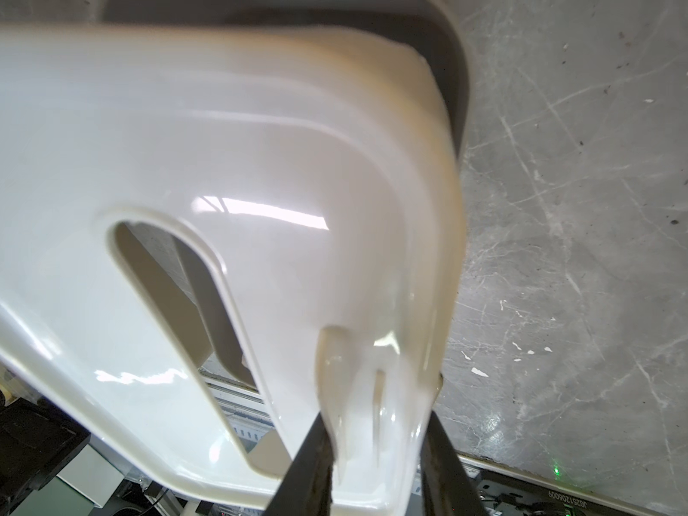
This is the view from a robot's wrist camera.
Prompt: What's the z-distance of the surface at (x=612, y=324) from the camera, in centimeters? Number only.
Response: 19.5

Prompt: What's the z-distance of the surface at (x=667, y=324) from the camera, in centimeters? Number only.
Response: 18.2

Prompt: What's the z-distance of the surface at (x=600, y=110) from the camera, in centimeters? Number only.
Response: 13.8

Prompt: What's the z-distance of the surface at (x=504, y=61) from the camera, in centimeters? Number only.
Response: 14.1

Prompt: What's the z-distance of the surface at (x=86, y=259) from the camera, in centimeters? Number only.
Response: 7.2

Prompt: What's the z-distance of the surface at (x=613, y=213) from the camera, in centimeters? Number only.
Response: 15.9

